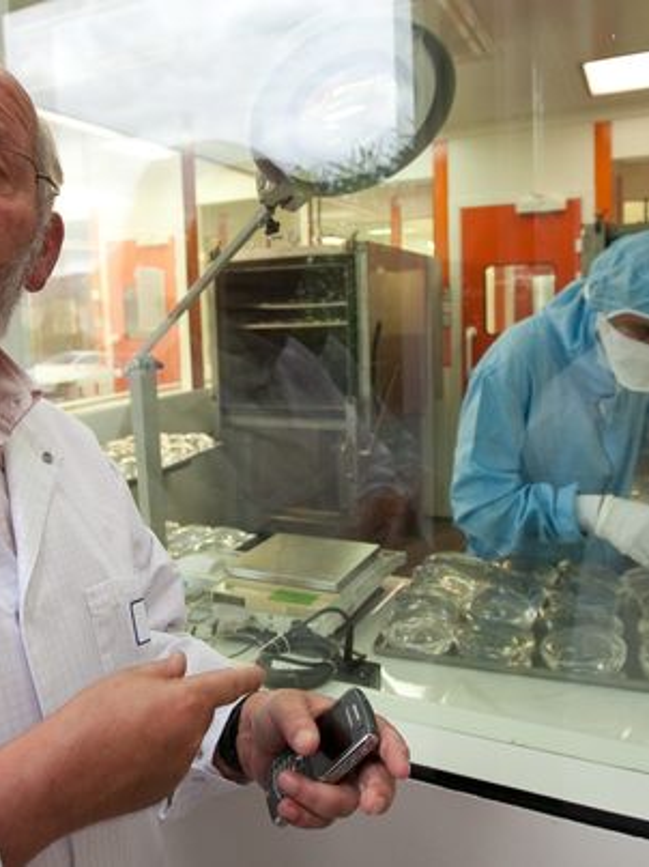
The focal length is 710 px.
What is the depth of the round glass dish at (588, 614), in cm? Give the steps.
Endpoints: (543, 619), (622, 619)
Physical size ≈ 14.2 cm
Apparent size = 622 − 543 = 79 px
Distance = focal length × physical size ÷ apparent size = 710 × 14.2 ÷ 79 = 127.6 cm
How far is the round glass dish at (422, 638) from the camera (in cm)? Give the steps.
Endpoints: (380, 634), (456, 638)
Physical size ≈ 13.2 cm
Apparent size = √((456 − 380)² + (638 − 634)²) = 76 px
Distance = focal length × physical size ÷ apparent size = 710 × 13.2 ÷ 76 = 123.3 cm
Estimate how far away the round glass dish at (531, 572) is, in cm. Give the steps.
Endpoints: (493, 564), (560, 573)
Physical size ≈ 14.0 cm
Apparent size = √((560 − 493)² + (573 − 564)²) = 68 px
Distance = focal length × physical size ÷ apparent size = 710 × 14.0 ÷ 68 = 146.2 cm
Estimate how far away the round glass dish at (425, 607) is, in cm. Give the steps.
Endpoints: (392, 607), (459, 608)
Physical size ≈ 12.4 cm
Apparent size = √((459 − 392)² + (608 − 607)²) = 67 px
Distance = focal length × physical size ÷ apparent size = 710 × 12.4 ÷ 67 = 131.4 cm
